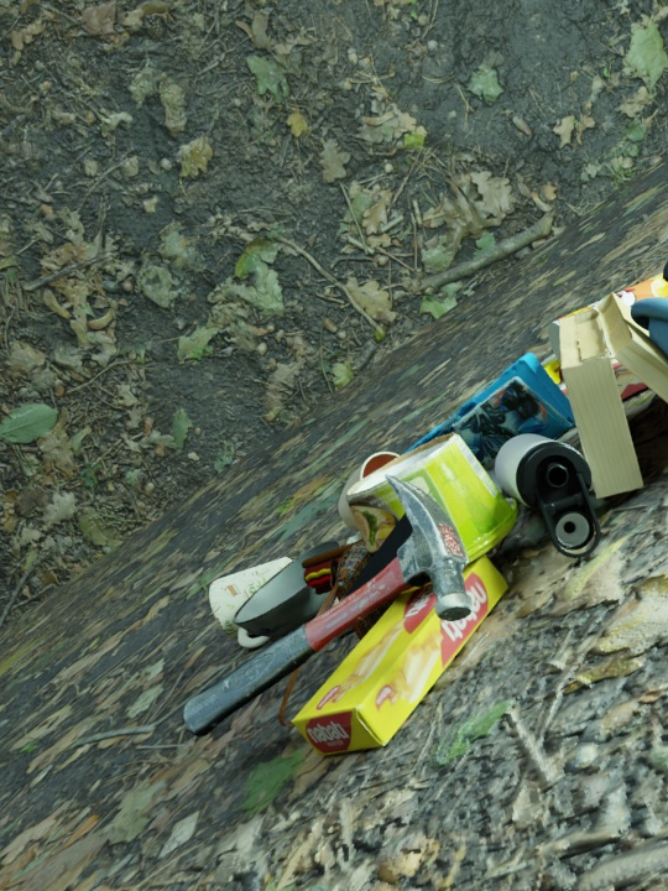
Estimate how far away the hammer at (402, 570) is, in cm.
95.5
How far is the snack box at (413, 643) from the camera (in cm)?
95.3
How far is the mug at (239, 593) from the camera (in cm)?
137.9
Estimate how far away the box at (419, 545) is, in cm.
118.6
